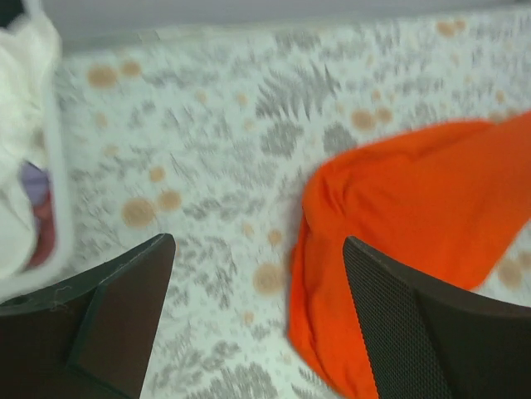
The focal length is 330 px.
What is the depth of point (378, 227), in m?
0.453
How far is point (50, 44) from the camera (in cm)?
31.3
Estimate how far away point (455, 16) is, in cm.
62.4
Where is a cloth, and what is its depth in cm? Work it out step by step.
Pixel: (436, 195)
Endpoints: (331, 159), (473, 288)
Span in the image = √((473 - 331)² + (288 - 159)²) = 192 px
Real span ≈ 26.9 cm
Depth = focal length · real span / span in the image = 330 · 26.9 / 192 = 46.2 cm
